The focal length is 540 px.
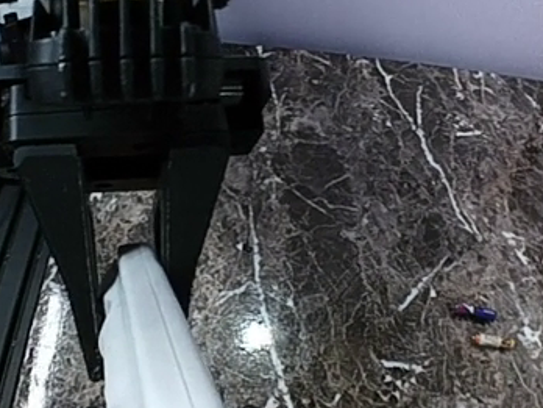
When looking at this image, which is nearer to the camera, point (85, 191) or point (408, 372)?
point (85, 191)

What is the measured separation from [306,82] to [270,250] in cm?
25.1

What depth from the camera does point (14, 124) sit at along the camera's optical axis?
0.144 m

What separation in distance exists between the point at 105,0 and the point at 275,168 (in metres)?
0.427

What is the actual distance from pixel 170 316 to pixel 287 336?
343 mm

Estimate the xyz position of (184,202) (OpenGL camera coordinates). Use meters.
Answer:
(-0.026, 0.000, -0.161)

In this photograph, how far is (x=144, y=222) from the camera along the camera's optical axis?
492mm

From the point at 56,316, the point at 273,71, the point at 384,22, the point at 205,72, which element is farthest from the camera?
the point at 384,22

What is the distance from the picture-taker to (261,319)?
17.86 inches

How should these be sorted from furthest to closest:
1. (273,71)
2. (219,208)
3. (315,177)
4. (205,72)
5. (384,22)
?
(384,22)
(273,71)
(315,177)
(219,208)
(205,72)

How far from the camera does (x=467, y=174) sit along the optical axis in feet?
1.946

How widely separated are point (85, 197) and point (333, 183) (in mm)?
422

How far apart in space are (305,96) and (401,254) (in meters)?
0.230

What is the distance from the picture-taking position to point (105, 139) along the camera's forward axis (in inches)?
6.09

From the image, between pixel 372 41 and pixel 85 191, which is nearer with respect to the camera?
pixel 85 191

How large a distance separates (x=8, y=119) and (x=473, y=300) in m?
0.461

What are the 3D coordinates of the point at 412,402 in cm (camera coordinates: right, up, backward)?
(12.4, -16.7, -42.6)

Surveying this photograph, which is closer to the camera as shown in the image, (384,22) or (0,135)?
(0,135)

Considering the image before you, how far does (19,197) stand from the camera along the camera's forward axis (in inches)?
19.13

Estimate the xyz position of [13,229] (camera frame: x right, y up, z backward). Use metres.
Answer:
(-0.243, -0.027, -0.465)

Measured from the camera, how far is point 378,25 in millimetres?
721

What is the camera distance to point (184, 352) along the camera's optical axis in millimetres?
102

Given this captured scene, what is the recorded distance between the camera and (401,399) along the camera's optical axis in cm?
42.7
